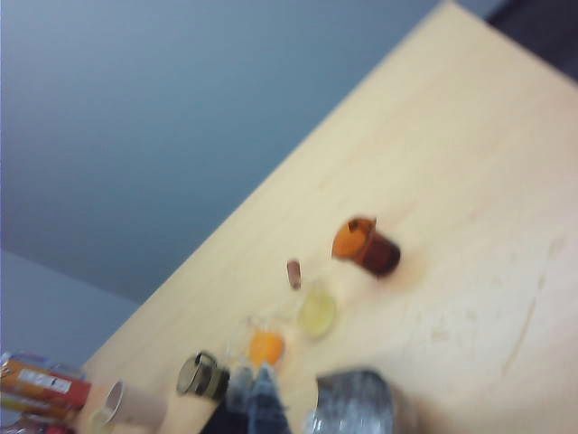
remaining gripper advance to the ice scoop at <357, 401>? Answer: 18.0 cm.
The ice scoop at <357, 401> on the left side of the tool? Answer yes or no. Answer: No.
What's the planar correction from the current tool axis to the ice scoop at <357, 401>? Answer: 6.5 cm right, 27.2 cm down.
